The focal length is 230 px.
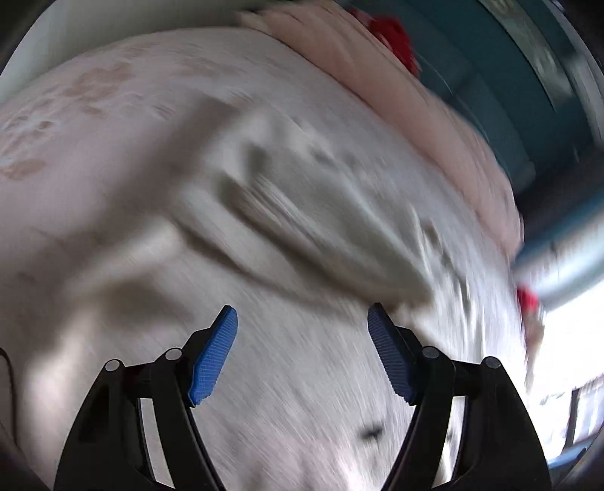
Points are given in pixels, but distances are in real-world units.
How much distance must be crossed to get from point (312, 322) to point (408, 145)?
0.636m

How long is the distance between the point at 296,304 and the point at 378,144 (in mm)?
391

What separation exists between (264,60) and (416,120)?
476 millimetres

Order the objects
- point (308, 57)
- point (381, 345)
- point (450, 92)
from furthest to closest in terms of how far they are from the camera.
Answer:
point (450, 92) > point (308, 57) > point (381, 345)

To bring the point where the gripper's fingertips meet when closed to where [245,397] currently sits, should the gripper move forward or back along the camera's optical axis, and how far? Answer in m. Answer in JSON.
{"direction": "back", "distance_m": 0.026}

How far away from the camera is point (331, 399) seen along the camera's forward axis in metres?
0.129

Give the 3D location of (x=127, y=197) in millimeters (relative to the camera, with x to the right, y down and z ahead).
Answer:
(-113, -32, 119)

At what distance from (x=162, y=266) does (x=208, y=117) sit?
158mm

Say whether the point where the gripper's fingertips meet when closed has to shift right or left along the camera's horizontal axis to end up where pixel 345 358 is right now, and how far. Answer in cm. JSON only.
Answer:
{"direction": "right", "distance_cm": 3.2}

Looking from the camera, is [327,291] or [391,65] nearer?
[327,291]

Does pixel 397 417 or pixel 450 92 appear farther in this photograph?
pixel 450 92

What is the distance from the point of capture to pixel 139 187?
4.99 inches

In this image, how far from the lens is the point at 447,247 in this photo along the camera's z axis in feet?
1.253

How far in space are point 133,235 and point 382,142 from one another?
48.3cm

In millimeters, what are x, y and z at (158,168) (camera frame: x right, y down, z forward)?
(-104, -57, 140)

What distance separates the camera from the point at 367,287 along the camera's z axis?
18.9 cm

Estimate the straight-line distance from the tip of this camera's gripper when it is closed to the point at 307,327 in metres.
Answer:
0.024

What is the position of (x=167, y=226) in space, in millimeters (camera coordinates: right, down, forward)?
(-81, -12, 125)

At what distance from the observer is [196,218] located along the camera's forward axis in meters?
0.140

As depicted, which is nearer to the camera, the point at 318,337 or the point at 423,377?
the point at 423,377

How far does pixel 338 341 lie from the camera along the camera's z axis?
6.06 inches

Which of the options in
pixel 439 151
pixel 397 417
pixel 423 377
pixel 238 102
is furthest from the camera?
pixel 439 151

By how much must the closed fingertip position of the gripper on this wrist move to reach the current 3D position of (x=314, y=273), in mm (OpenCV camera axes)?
(10, -15, 39)

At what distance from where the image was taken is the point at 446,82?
958 millimetres

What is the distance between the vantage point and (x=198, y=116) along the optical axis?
18.4cm

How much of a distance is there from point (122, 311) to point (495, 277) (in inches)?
38.57

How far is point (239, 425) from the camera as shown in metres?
0.094
